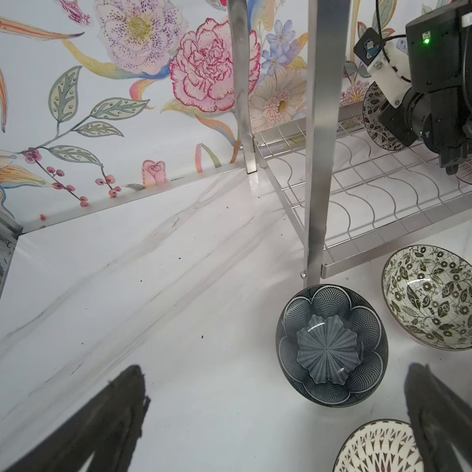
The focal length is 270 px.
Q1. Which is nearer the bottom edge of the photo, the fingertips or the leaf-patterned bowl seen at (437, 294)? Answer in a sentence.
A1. The fingertips are closer to the bottom edge than the leaf-patterned bowl seen at (437, 294).

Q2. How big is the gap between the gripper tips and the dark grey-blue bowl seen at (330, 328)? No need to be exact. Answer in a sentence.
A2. I estimate 25 cm.

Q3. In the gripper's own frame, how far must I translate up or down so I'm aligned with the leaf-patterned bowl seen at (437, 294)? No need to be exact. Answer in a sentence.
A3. The up/down move of the end effector in its own frame that lines it up with the leaf-patterned bowl seen at (437, 294) is 13 cm down.

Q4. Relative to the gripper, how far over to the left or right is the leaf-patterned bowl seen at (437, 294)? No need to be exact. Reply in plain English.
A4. For the leaf-patterned bowl seen at (437, 294): 21 cm to the right.

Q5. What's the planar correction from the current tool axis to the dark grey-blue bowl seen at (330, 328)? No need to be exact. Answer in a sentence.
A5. In the tool frame, pointing the fingers straight at the dark grey-blue bowl seen at (330, 328) calls for a shift of 7 cm to the right and 16 cm down.

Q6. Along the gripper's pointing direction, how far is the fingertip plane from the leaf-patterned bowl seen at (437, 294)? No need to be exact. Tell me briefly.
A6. 21 cm more.

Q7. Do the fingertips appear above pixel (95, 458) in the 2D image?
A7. Yes.

